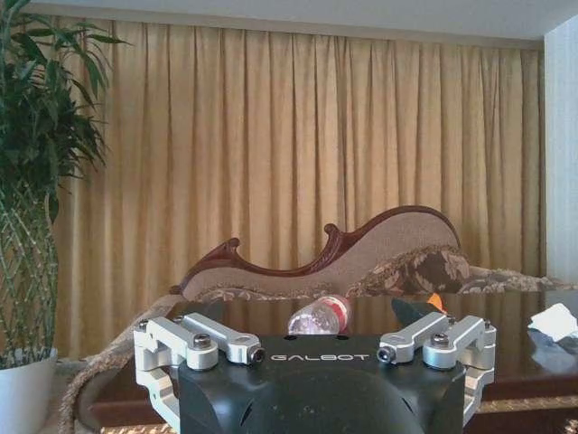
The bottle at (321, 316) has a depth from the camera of 0.5 m.
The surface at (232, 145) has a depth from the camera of 2.5 m.
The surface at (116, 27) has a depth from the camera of 2.4 m.
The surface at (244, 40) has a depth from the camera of 2.5 m.
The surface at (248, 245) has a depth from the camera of 2.5 m.
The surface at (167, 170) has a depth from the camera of 2.4 m.
